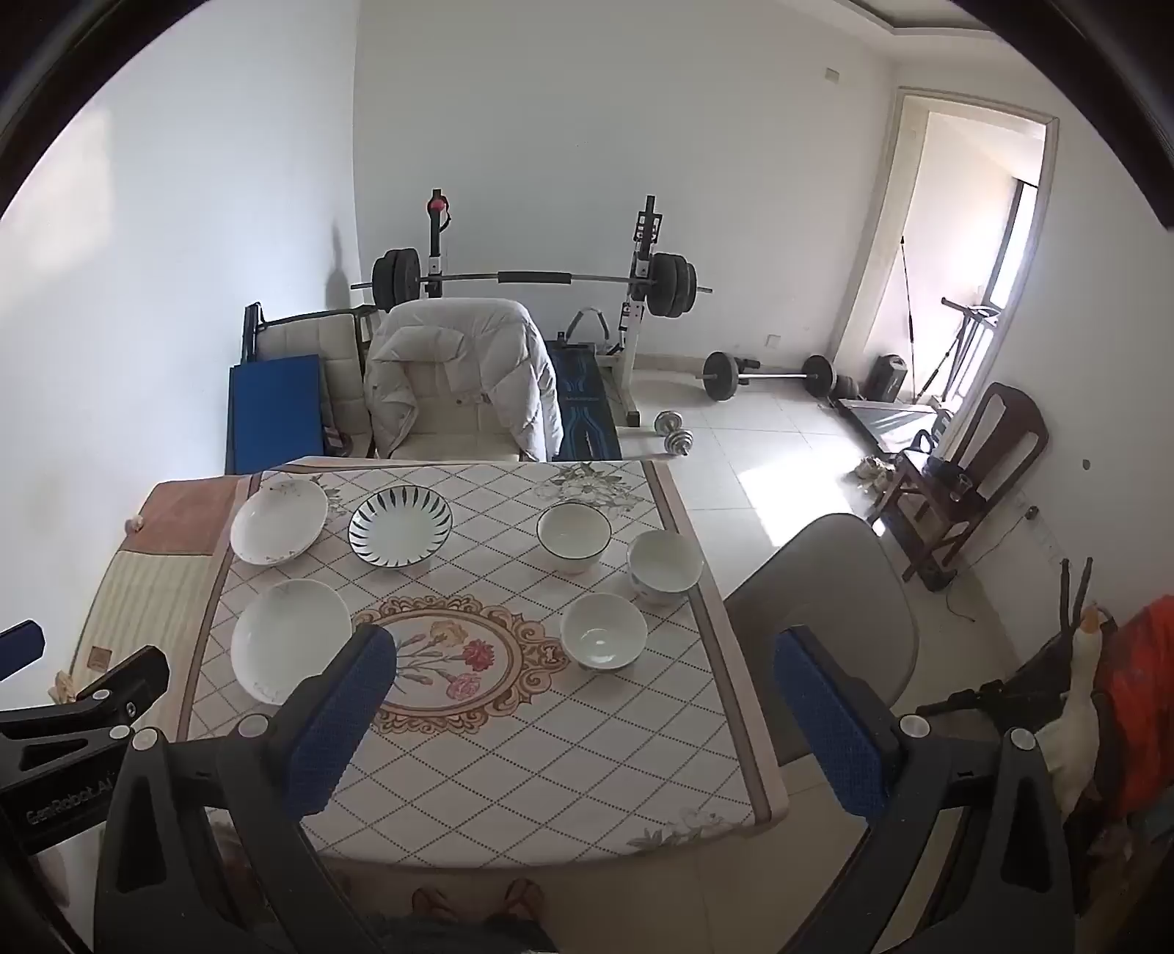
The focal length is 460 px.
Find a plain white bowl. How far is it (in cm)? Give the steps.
Location: (605, 630)
Endpoints: (560, 631), (647, 631)
Span in pixels = 647 - 560 = 87 px
Physical span ≈ 12.0 cm
Depth = focal length × physical span / span in pixels = 460 × 12.0 / 87 = 63.4 cm
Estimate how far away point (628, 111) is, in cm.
163.7
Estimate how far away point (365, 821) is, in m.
0.401
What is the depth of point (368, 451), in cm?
135.5
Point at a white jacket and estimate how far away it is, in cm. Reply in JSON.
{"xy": [486, 343], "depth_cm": 123.1}
